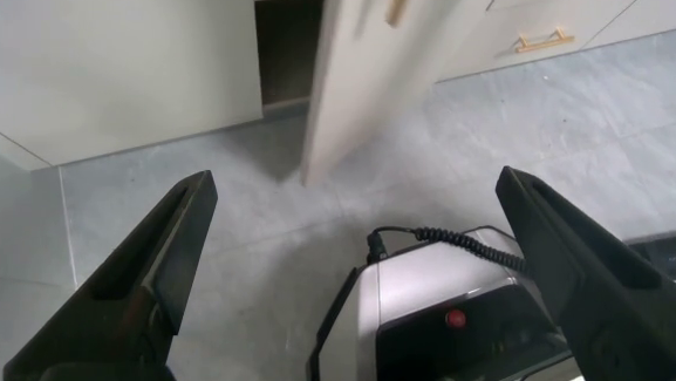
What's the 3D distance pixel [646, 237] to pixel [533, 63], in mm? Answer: Approximately 534 millimetres
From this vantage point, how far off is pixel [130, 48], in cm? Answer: Approximately 49.4 centimetres
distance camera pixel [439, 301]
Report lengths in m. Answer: Approximately 0.592 metres
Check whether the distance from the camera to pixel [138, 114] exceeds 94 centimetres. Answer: No
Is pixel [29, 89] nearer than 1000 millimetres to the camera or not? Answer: Yes
